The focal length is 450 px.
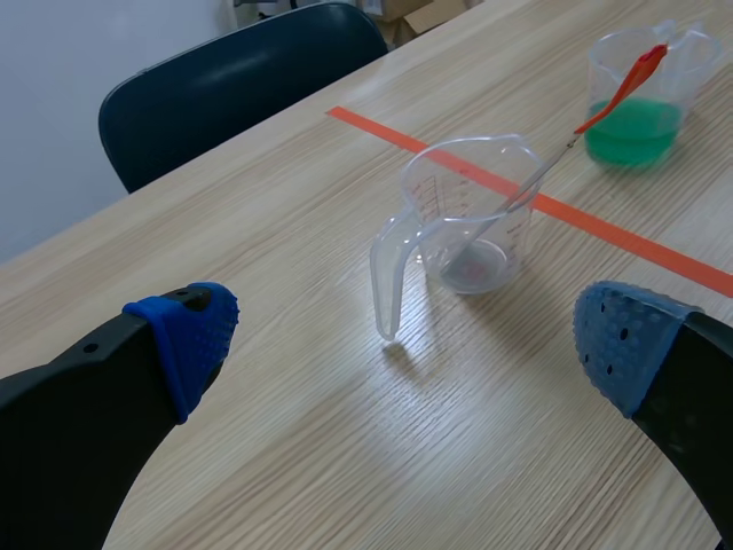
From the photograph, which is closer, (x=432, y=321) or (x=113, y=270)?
(x=432, y=321)

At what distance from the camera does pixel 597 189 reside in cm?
38.4

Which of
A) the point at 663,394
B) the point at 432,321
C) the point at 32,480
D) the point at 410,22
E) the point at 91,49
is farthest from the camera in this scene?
the point at 410,22

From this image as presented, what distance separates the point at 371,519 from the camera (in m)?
0.244

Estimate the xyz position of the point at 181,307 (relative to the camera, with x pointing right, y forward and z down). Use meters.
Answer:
(-0.039, 0.094, 0.005)

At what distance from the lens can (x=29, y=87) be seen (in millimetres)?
802

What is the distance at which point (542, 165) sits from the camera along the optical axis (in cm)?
28.2

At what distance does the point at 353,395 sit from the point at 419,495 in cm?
7.6

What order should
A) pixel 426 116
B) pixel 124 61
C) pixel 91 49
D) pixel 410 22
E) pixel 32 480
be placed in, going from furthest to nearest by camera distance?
pixel 410 22 > pixel 124 61 > pixel 91 49 > pixel 426 116 > pixel 32 480

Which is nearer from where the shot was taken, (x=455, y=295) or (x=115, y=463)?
(x=115, y=463)

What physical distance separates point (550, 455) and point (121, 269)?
40.8 cm

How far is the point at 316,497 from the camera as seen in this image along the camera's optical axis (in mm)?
257

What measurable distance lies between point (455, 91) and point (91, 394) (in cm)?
56.2

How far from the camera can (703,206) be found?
34.7 centimetres

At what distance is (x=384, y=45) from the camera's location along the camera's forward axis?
69.0cm

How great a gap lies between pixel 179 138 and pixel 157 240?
0.217m

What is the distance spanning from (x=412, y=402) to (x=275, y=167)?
1.100ft

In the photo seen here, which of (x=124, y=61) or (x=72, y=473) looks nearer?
(x=72, y=473)

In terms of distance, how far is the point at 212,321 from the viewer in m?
0.104

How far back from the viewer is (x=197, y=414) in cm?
31.1

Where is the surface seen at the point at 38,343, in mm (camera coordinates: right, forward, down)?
(-292, 392, 52)

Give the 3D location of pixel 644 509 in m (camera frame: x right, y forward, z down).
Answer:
(0.136, 0.221, 0.112)

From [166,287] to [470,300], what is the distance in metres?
0.270
